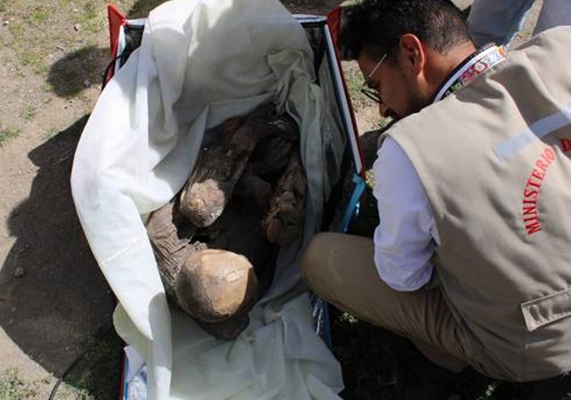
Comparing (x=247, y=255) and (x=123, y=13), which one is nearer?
(x=247, y=255)

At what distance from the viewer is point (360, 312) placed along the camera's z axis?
7.90ft

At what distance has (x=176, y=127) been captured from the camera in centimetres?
290

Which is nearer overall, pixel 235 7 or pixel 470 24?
pixel 235 7

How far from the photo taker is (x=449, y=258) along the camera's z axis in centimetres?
186

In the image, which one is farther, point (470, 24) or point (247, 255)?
point (470, 24)

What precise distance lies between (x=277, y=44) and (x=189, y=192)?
89 cm

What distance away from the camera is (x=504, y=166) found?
66.8 inches

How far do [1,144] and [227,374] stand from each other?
1847mm

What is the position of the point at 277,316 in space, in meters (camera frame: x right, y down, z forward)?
(-0.04, 0.49, 2.66)

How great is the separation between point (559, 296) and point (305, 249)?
1.15 m

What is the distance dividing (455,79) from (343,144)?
0.92m

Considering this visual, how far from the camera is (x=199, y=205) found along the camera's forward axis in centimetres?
257

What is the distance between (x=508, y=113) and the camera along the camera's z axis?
5.64 feet

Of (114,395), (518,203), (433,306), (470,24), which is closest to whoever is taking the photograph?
(518,203)

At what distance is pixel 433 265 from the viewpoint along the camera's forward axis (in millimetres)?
2076

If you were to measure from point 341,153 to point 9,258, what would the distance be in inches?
65.6

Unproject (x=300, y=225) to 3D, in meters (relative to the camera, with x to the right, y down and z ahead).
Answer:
(0.07, 0.11, 2.67)

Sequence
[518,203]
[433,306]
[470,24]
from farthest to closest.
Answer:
[470,24] → [433,306] → [518,203]

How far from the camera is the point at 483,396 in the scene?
2701mm

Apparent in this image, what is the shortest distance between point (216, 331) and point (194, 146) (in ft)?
2.95

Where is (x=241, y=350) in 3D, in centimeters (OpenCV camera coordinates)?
(-18, 62, 259)

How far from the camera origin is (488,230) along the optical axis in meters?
1.74
